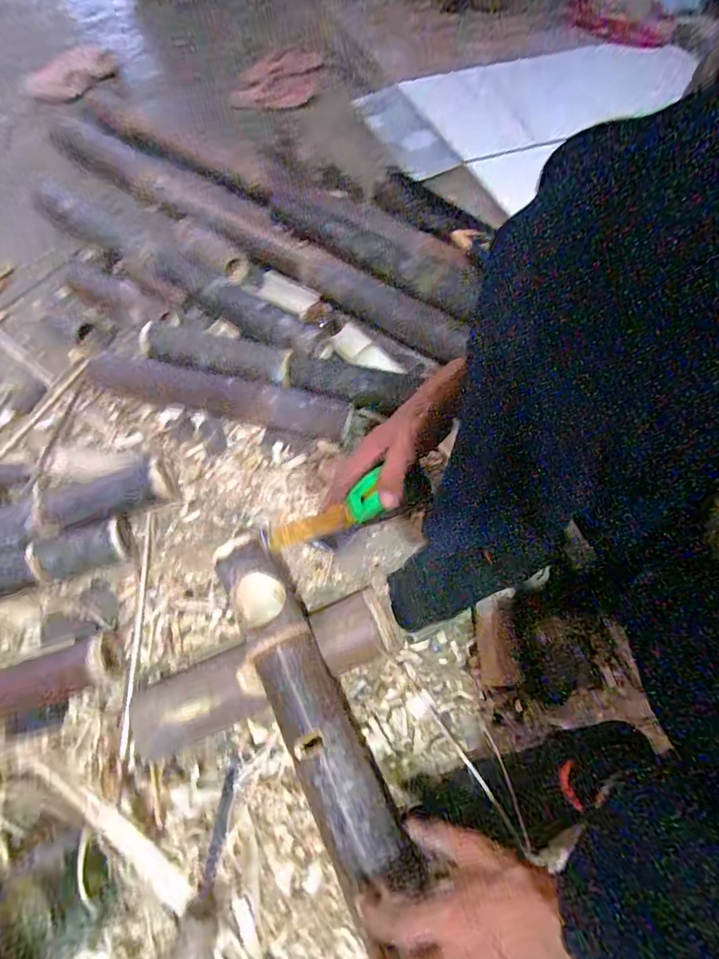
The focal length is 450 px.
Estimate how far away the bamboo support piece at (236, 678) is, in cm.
54.8
